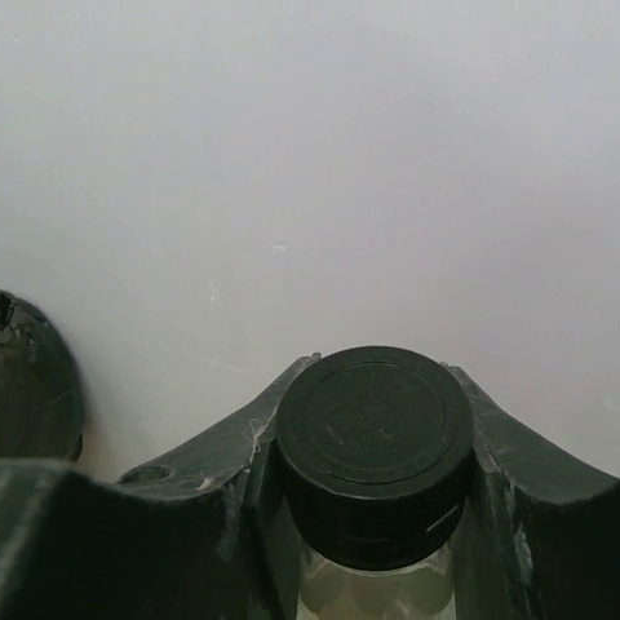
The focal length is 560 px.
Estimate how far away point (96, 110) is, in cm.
35.5
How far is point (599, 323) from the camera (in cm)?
27.3
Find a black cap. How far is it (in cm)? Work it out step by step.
Location: (372, 413)
Edges: (374, 346), (374, 570)
Apparent size = 570 - 346 = 224 px
Actual size ≈ 3.9 cm
Distance = focal length * actual size / apparent size = 560 * 3.9 / 224 = 9.8 cm
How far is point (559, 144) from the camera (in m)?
0.247
